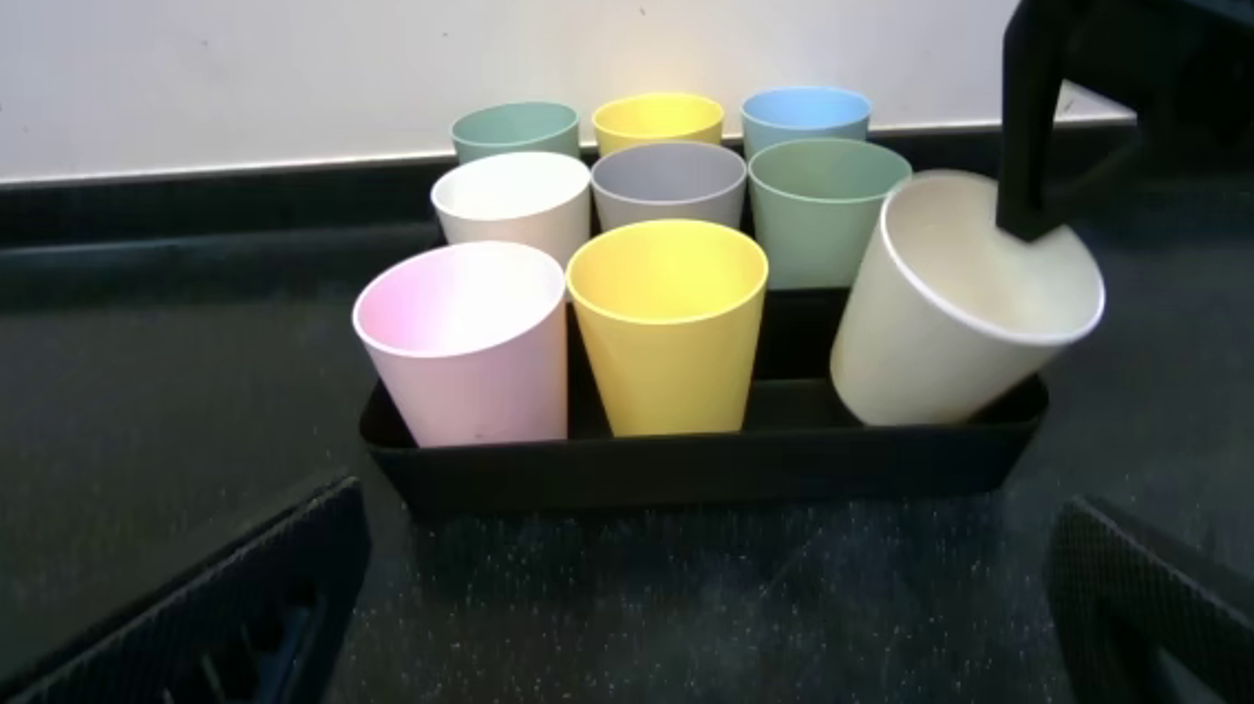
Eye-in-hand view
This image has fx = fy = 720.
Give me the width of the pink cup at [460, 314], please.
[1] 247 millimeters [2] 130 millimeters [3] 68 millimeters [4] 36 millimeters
[3]
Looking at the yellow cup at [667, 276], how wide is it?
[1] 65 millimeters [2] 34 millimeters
[1]
